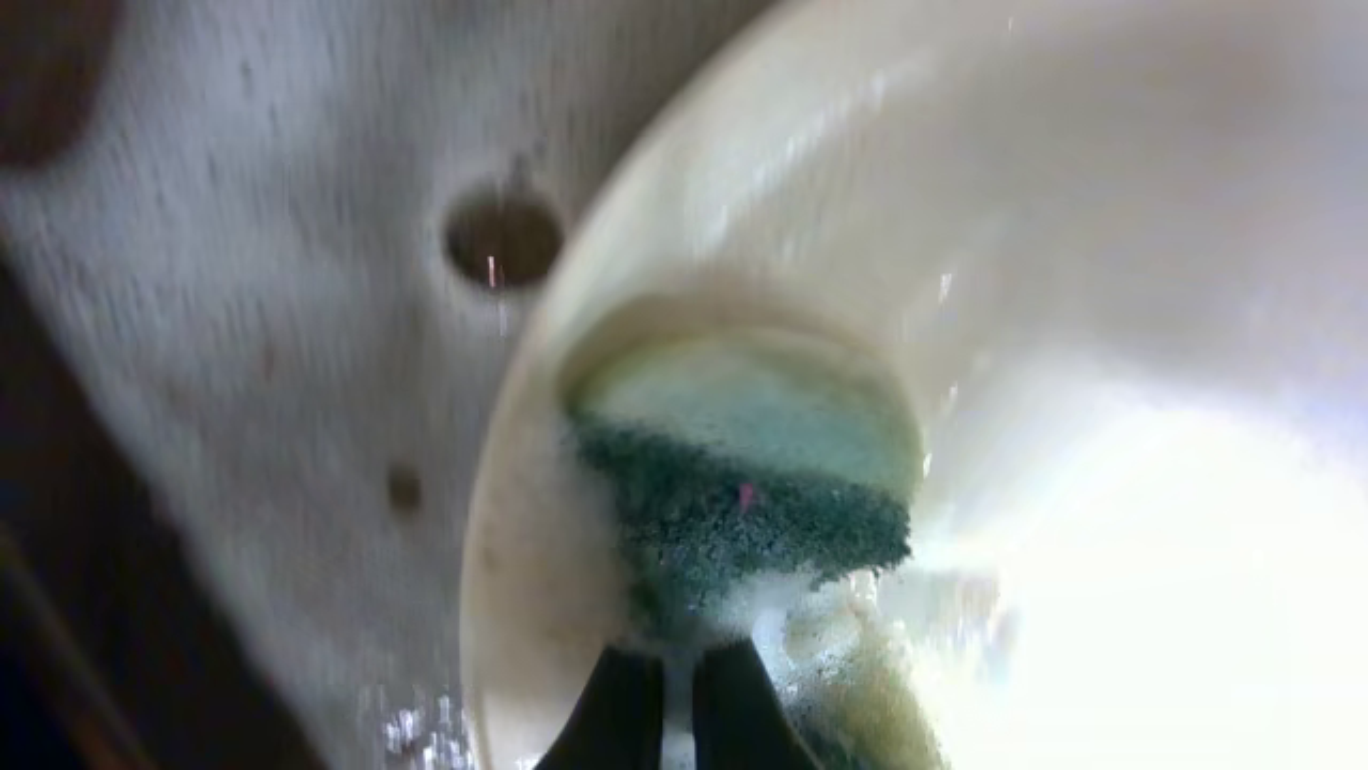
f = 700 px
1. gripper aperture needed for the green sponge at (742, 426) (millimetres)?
I'd say 41mm.
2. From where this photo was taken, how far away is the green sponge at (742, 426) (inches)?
Its depth is about 3.4in.
